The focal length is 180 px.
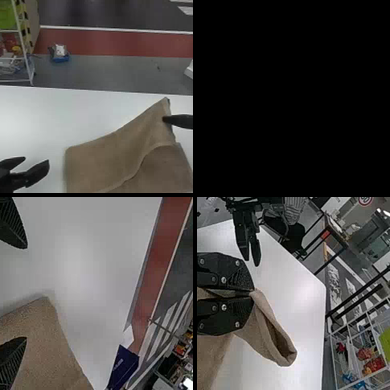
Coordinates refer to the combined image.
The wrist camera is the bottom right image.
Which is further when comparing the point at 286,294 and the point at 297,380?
the point at 286,294

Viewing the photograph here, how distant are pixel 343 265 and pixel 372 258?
6108mm

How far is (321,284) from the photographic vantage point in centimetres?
104.7

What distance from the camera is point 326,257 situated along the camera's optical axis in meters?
4.733

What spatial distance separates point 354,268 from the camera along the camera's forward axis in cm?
651.8

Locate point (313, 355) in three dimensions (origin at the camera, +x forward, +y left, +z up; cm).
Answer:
(60.4, -7.0, -21.7)

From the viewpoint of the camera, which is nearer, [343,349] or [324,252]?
[343,349]

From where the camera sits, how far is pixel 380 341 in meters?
1.577

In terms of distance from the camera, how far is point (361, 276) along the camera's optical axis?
655.8cm

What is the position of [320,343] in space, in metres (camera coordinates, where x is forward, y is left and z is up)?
(0.675, -0.106, -0.193)

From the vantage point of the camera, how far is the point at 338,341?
7.064ft

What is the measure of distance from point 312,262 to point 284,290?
3115 mm

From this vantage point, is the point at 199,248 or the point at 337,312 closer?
the point at 199,248

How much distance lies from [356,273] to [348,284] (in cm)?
192.7

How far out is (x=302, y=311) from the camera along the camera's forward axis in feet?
2.409

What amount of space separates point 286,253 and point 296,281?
0.211 metres

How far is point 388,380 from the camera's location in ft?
5.651
